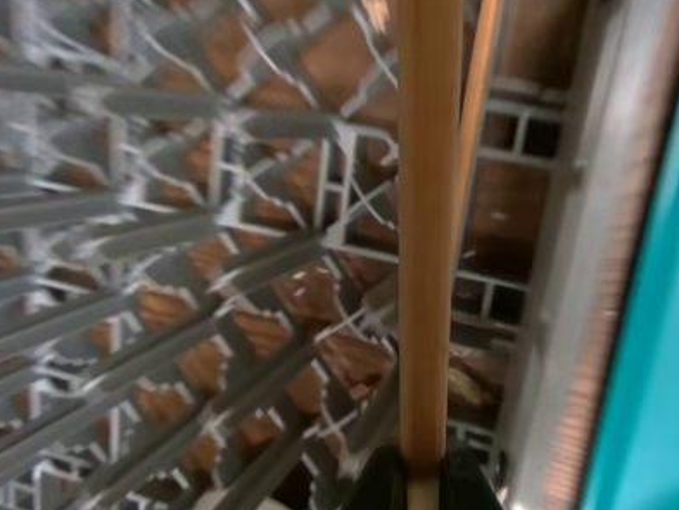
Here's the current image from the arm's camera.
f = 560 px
Question: What's the depth of the spot at column 595, row 177 in this frame? No need to be exact.
Answer: 21 cm

Question: What's the depth of the spot at column 375, row 298 in this frame? No need to be exact.
Answer: 26 cm

Question: What's the depth of the spot at column 508, row 445 in this frame? No need to be exact.
Answer: 25 cm

Question: What's the depth of the spot at column 512, row 279 in this frame? No need to be exact.
Answer: 23 cm

Question: What's the depth of the spot at column 90, row 303 in this frame? No need to be exact.
Answer: 31 cm

